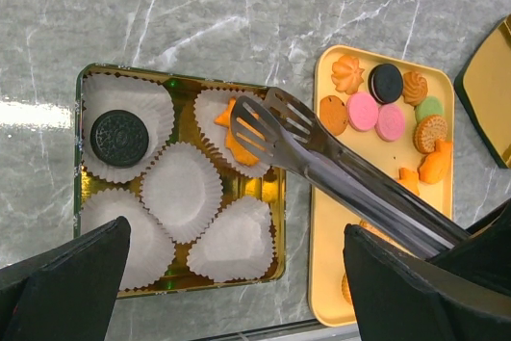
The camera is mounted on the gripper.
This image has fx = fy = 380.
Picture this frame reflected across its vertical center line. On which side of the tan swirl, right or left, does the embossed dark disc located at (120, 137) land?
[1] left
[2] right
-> 2
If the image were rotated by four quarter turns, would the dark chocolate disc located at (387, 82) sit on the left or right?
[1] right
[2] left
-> 1
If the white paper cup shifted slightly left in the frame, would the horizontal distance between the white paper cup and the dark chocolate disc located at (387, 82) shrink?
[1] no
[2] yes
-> 1
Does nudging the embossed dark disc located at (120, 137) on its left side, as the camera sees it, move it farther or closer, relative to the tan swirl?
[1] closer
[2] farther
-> 1
